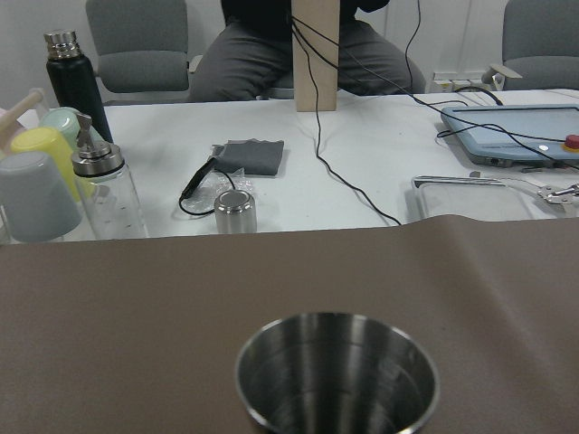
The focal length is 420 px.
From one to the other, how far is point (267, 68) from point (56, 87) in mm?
621

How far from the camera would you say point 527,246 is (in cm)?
40.7

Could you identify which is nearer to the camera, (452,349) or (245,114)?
(452,349)

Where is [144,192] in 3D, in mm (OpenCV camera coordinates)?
(-240, -45, 695)

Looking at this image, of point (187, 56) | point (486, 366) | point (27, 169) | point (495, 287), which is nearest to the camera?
point (486, 366)

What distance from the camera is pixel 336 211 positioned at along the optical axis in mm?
646

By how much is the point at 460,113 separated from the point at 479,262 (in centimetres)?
58.3

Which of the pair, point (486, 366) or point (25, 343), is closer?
point (486, 366)

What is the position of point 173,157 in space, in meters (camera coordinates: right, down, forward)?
(-0.220, -0.117, 0.795)

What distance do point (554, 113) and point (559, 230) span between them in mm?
569

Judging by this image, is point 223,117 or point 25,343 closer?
point 25,343

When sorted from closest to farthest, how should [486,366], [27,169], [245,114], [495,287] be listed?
[486,366] → [495,287] → [27,169] → [245,114]

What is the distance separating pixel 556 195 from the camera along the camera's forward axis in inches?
25.12

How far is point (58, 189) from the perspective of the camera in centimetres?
45.7

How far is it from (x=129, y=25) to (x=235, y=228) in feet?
5.368

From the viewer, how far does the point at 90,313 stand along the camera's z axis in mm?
344

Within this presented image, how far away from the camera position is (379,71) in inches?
44.69

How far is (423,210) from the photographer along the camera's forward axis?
0.585 m

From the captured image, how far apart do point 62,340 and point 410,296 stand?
28.0cm

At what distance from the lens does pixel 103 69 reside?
1.882 meters

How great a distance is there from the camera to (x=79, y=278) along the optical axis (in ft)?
1.243

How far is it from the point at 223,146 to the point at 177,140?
10.7 cm

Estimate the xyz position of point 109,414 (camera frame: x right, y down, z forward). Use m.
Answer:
(-0.117, 0.127, 0.273)
